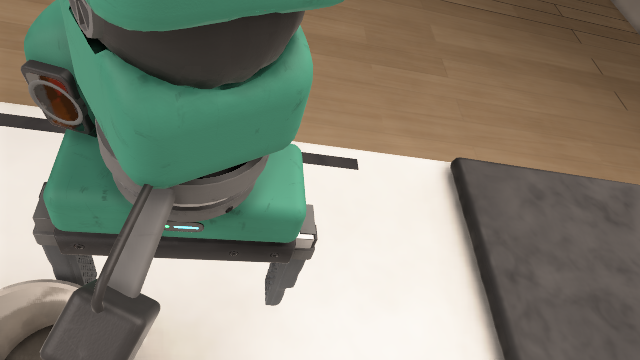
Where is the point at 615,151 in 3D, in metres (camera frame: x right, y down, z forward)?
(1.319, -0.127, 2.019)

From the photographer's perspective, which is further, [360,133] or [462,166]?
[360,133]

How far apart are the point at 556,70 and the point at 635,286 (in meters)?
2.186

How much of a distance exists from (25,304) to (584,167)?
2067 millimetres

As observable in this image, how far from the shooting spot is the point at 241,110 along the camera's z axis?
145 mm

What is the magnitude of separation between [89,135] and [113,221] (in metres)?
0.041

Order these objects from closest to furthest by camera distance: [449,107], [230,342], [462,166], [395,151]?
1. [230,342]
2. [462,166]
3. [395,151]
4. [449,107]

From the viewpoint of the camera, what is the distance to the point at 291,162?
0.734 feet

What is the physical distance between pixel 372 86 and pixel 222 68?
1.787 metres

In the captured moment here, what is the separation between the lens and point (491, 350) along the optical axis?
408 mm

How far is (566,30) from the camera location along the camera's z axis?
2680mm

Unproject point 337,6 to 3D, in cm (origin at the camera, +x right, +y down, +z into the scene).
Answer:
(8.5, -83.9, 218.7)

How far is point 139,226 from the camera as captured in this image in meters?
0.157

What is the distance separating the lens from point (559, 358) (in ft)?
1.295

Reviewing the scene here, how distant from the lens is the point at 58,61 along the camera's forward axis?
0.581 ft

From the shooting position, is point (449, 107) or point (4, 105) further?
point (449, 107)

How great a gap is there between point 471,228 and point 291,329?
22.1 cm

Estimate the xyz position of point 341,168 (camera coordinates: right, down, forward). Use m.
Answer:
(0.024, -0.013, 0.499)

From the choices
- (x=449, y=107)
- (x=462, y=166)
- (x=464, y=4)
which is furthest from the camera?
(x=464, y=4)

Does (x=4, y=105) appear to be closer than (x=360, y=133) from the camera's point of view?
Yes

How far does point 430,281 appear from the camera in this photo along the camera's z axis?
43.7 centimetres

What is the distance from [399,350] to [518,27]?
8.528 ft

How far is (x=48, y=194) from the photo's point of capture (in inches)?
7.22
